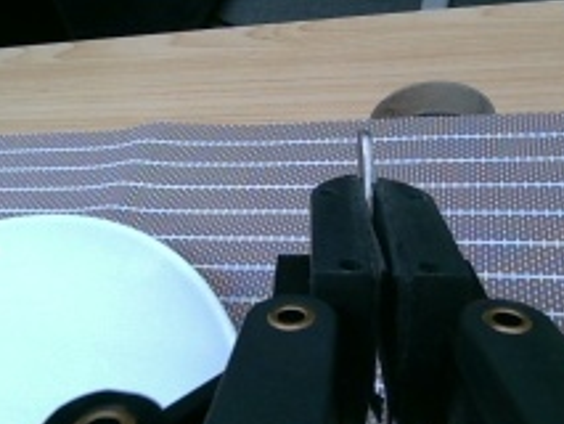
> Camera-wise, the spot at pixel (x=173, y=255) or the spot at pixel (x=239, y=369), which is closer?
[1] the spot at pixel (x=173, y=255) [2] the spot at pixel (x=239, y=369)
2
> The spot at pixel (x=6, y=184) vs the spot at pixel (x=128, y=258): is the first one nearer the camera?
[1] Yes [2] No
2
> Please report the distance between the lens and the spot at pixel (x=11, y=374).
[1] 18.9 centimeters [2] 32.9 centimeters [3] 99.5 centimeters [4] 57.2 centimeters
1
